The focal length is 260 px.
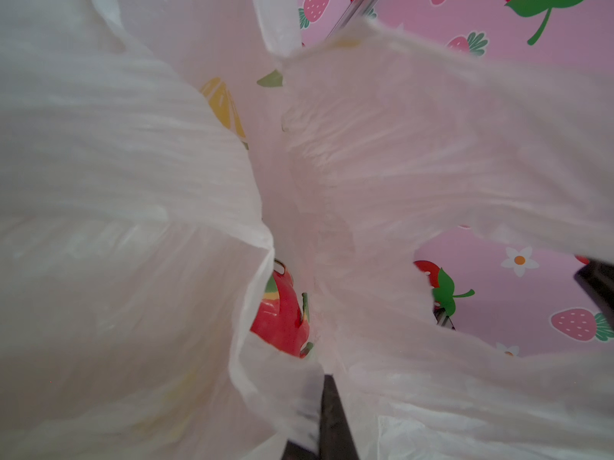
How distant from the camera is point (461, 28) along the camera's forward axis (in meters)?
0.542

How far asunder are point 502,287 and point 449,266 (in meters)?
0.116

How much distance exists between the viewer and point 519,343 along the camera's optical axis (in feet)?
1.821

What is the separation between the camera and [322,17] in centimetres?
65.9

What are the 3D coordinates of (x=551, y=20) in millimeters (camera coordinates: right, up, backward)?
(436, 348, -451)

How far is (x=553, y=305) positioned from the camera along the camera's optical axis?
0.502m

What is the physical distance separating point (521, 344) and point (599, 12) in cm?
59.4

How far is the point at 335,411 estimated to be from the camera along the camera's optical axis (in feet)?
0.224

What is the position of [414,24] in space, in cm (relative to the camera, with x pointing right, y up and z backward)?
(25.0, 44.3, -60.2)

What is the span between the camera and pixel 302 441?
6.0cm

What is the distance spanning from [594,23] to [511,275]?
1.417 ft

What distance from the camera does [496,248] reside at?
0.546 metres

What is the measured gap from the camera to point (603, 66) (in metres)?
0.416

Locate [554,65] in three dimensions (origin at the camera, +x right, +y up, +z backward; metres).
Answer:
(0.449, 0.278, -0.454)

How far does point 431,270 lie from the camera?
25.75 inches
